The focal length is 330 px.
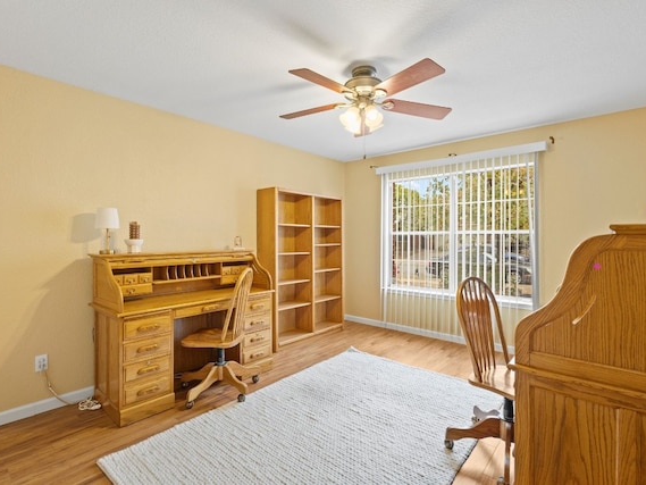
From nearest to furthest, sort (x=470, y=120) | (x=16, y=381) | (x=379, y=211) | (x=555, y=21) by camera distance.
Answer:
(x=555, y=21) < (x=16, y=381) < (x=470, y=120) < (x=379, y=211)

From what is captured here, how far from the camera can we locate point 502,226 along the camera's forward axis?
3835mm

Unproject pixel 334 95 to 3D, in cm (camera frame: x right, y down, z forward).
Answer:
(10, -129, 289)

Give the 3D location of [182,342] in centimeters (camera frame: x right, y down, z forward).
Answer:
(-121, 86, 285)

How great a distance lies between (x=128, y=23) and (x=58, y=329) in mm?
2329

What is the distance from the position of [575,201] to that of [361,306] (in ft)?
10.2

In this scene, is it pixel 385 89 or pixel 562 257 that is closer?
pixel 385 89

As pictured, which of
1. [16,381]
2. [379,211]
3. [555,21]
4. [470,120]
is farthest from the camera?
[379,211]

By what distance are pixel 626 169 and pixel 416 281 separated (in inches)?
100

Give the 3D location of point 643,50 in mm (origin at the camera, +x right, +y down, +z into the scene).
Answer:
(2093, -1254, 2109)

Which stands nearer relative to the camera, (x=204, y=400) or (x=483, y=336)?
(x=483, y=336)

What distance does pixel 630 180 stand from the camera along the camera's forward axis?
314 centimetres

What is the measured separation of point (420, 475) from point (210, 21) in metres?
2.86

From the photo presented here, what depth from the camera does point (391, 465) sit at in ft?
6.37

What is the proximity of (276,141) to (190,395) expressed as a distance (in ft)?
10.0

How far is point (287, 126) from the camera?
3.70 meters

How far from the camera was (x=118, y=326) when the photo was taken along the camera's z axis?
7.94 ft

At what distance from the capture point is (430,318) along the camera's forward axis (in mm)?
4457

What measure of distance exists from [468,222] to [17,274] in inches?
174

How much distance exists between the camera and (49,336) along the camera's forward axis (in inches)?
104

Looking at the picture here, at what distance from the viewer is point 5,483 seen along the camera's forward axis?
73.4 inches

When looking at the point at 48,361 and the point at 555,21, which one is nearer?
the point at 555,21

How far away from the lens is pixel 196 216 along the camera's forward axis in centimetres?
355
